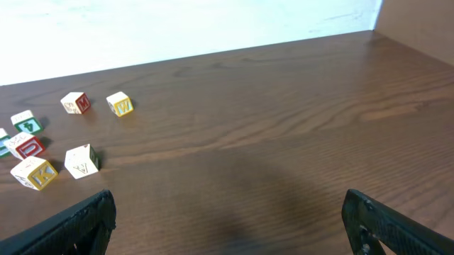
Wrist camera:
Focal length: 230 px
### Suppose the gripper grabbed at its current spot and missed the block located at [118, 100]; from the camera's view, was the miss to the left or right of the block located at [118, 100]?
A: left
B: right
B: right

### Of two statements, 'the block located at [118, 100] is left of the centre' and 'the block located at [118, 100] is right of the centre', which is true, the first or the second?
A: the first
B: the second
A: the first

